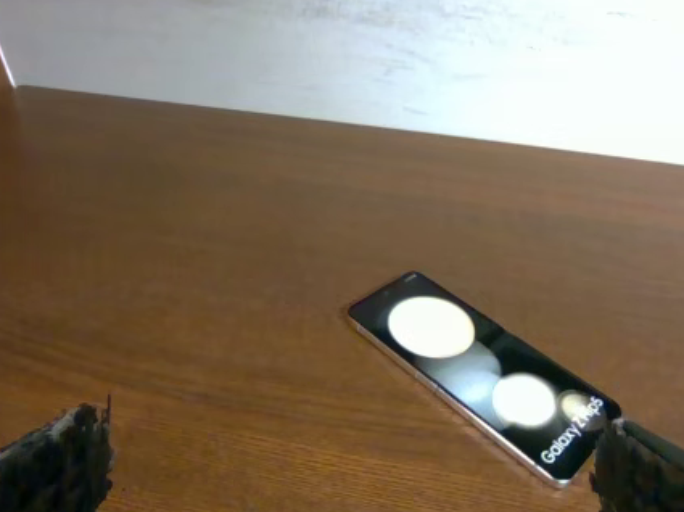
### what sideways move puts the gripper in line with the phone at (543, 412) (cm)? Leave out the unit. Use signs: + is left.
-10.3

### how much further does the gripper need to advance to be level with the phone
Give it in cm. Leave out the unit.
15.7

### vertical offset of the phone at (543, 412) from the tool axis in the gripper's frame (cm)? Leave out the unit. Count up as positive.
-13.6

